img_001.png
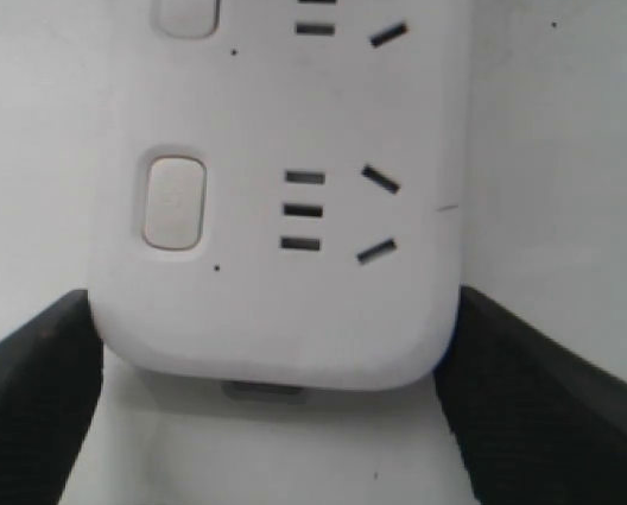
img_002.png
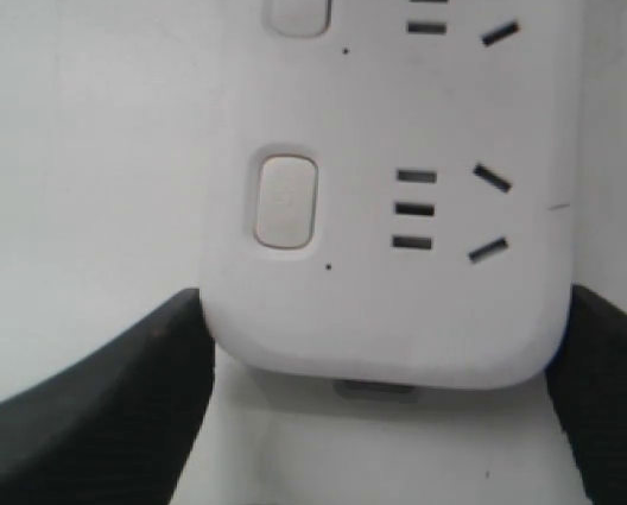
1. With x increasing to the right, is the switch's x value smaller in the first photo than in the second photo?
yes
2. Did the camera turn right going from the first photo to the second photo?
no
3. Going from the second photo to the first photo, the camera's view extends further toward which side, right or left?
right
